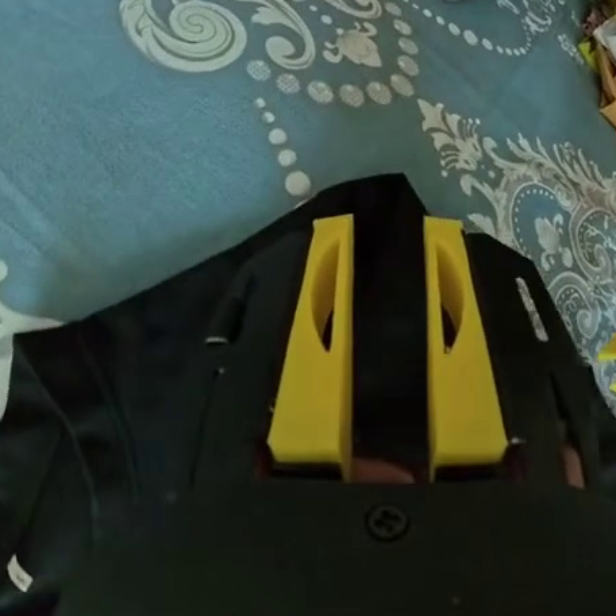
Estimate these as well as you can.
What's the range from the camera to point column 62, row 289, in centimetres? roughly 17.2 cm
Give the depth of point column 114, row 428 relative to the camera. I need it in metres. roughly 0.166 m
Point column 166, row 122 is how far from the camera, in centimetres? roughly 19.4 cm
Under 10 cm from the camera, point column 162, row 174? no
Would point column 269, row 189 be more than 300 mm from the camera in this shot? no
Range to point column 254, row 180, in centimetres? roughly 20.9 cm
